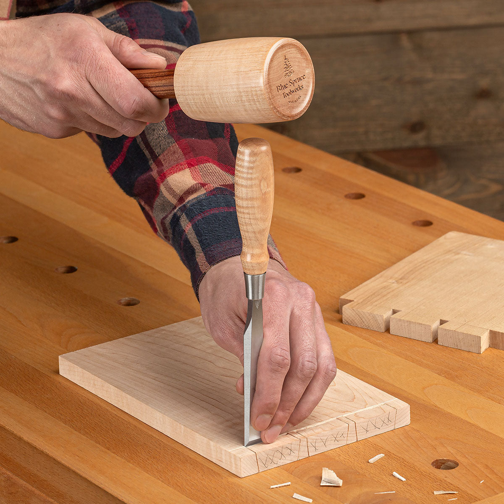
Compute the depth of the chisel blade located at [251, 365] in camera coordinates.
97.7 cm.
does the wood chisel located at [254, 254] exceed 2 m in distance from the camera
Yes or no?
No.
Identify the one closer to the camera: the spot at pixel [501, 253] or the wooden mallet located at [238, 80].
The wooden mallet located at [238, 80].
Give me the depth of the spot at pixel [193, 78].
88.7 cm.
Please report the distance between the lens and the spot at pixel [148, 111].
97.2 cm.
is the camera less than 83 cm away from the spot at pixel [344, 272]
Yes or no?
No.
